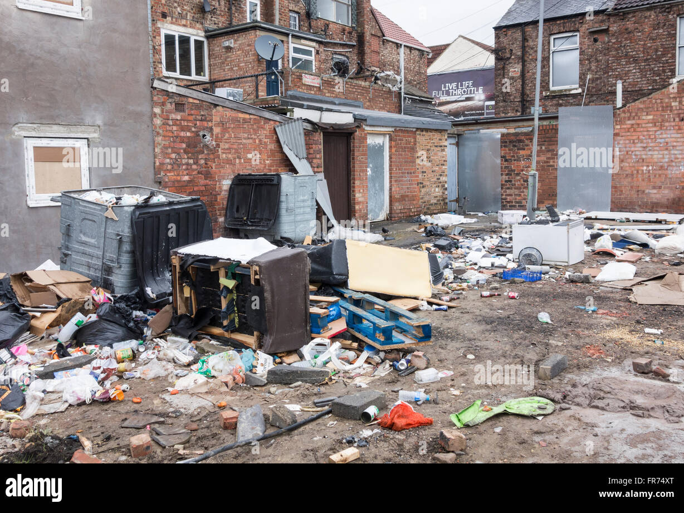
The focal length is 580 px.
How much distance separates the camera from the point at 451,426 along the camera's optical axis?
4.07m

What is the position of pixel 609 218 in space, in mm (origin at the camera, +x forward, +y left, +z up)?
(14738, -6800, 964)

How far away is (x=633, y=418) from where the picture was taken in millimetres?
4035

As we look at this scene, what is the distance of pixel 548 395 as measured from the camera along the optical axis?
4.49 metres

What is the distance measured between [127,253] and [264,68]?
13.3 m

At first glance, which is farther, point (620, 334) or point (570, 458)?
point (620, 334)

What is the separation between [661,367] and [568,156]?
13029 mm

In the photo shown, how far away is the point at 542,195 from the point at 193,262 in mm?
14054

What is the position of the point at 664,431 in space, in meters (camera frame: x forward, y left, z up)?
(3.78, -2.11, -1.15)

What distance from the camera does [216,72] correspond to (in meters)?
19.8

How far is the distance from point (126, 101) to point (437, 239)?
659cm

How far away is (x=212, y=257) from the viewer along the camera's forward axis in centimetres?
568

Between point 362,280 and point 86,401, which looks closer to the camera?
point 86,401

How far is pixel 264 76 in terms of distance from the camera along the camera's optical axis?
1776 centimetres

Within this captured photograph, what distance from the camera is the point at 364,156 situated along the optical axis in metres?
14.5

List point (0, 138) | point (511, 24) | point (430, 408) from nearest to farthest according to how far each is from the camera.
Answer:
point (430, 408) < point (0, 138) < point (511, 24)

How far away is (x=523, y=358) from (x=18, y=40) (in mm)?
7742

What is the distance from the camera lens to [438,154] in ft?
57.8

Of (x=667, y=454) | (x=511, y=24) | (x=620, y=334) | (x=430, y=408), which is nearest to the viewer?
(x=667, y=454)

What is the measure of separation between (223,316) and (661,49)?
19.1 m

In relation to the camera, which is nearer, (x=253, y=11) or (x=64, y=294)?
(x=64, y=294)

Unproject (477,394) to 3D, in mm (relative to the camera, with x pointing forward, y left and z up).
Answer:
(4684, -1094, -1114)

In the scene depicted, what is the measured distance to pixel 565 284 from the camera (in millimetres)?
8622
